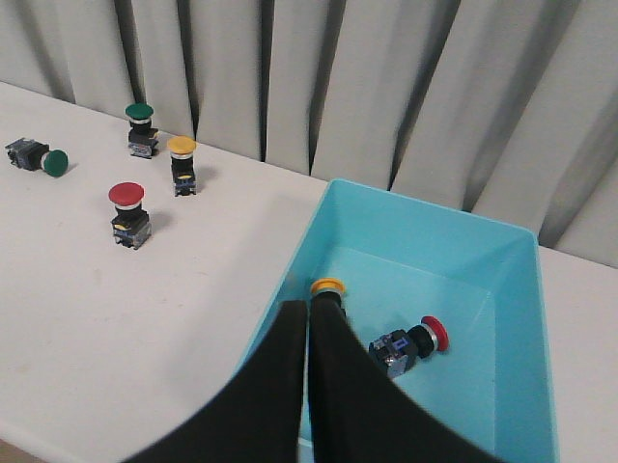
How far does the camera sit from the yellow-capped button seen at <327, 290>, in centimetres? About 52.0 centimetres from the camera.
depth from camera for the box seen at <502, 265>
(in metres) 0.574 metres or so.
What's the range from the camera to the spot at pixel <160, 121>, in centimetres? That's 78.9 centimetres.
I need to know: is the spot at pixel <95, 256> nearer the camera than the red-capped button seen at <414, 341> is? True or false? False.
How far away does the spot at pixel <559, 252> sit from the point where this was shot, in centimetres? The spot at pixel <559, 252> sits about 69.1 centimetres away.
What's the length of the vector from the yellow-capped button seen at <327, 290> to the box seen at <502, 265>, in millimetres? About 220 millimetres apart.
